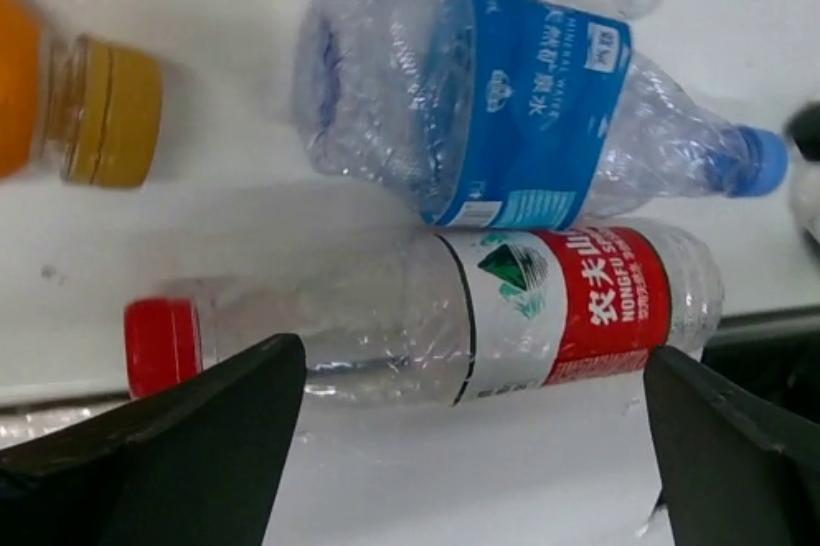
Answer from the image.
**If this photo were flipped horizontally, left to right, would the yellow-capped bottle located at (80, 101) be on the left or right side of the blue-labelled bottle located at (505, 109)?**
Right

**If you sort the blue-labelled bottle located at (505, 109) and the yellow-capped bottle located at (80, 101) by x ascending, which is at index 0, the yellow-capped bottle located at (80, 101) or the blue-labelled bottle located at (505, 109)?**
The yellow-capped bottle

